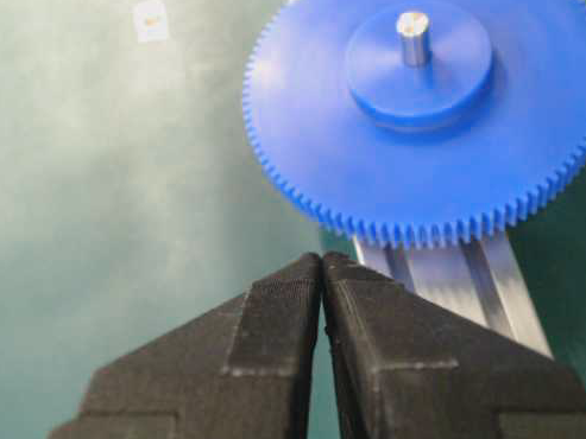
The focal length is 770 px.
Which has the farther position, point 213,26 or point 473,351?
point 213,26

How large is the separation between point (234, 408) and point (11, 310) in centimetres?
30.7

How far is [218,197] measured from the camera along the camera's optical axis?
14.49 inches

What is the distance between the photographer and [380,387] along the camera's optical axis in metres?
0.088

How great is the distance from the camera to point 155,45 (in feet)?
1.401

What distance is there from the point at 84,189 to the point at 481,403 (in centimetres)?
33.1

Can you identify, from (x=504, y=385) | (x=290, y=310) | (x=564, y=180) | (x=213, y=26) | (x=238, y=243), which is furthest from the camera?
(x=213, y=26)

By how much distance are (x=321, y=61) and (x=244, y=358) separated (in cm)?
22.7

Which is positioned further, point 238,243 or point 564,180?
point 238,243

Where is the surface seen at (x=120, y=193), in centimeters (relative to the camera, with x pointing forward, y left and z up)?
(38.3, 8.5, 1.2)

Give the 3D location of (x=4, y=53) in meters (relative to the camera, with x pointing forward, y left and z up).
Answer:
(0.452, 0.165, 0.095)

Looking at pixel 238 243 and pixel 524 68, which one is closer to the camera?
pixel 524 68

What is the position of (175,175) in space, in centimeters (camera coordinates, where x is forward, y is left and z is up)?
(38.1, 5.7, 2.2)

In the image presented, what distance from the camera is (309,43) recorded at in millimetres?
316

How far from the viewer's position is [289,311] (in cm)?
11.8

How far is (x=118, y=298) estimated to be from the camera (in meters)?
0.354

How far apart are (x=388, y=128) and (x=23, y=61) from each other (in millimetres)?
251

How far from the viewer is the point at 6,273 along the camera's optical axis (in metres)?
0.376

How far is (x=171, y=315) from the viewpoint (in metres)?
0.343

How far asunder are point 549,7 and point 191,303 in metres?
0.192

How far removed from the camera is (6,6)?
472 mm

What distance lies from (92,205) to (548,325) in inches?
8.71

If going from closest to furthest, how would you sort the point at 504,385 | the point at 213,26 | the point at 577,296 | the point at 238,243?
the point at 504,385 → the point at 577,296 → the point at 238,243 → the point at 213,26
